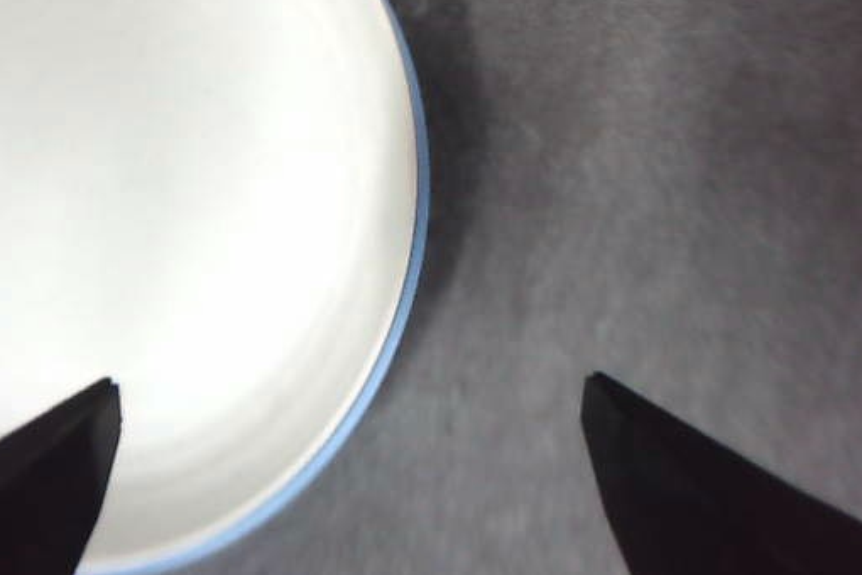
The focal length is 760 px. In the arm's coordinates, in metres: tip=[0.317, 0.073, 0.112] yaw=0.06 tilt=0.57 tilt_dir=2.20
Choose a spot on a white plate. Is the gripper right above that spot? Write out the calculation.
White plate: pixel (112, 139)
Where the gripper would land: (455, 361)
Gap right in the image ≈ -0.101 m
Gap up in the image ≈ 0.063 m
Image right, in the arm's axes = (cos(yaw), sin(yaw)) = (cos(0.06), sin(0.06)) = (0.998, 0.060)
Image up, in the arm's axes = (-sin(yaw), cos(yaw)) = (-0.060, 0.998)
Move = gap right × image right + gap up × image up = -0.101 × (0.998, 0.060) + 0.063 × (-0.060, 0.998) = (-0.105, 0.057) m
Target = tip + move = (0.317, 0.073) + (-0.105, 0.057) = (0.212, 0.130) m
Length of the move = √((-0.105)² + 0.057²) = 0.119 m
Lined up (within 0.02 m)? 0.119 ≥ 0.02, so no
